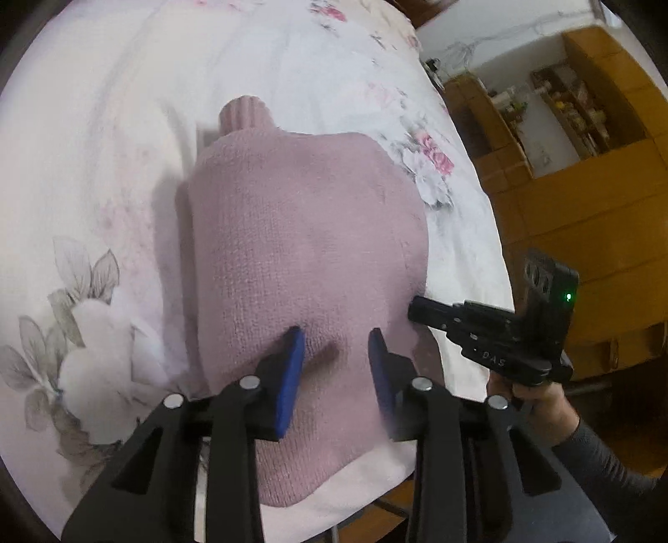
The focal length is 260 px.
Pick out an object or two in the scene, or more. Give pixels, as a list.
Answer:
- floral bedsheet (104, 125)

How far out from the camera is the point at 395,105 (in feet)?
1.428

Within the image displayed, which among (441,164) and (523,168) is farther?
(523,168)

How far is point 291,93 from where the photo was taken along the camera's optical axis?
0.221 metres

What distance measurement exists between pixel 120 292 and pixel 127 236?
0.082 ft

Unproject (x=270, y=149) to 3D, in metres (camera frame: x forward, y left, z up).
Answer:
(0.115, 0.033, 0.062)

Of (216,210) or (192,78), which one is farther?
(192,78)

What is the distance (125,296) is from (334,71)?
0.432 m

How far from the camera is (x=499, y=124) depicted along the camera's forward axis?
1348mm

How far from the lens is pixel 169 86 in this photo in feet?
0.374

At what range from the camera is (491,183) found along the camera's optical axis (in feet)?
4.711

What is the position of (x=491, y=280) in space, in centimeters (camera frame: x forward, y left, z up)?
(49.3, -34.5, -1.5)

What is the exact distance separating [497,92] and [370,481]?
2756mm

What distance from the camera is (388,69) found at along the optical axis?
0.517 meters

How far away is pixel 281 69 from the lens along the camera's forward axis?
227 mm

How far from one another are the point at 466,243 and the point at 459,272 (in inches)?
4.59

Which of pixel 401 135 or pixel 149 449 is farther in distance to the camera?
pixel 401 135

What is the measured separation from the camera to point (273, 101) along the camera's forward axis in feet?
0.637
